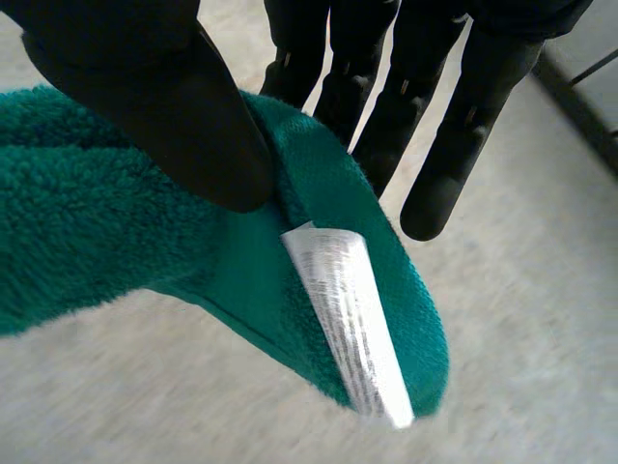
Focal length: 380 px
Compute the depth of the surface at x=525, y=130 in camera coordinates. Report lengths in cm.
107 centimeters
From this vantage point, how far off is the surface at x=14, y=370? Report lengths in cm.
43 centimeters
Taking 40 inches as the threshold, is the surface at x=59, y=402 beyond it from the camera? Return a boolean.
false
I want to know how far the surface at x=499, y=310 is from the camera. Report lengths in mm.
775 millimeters
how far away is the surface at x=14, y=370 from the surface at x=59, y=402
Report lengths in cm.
6 centimeters
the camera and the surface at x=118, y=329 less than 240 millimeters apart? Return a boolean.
false
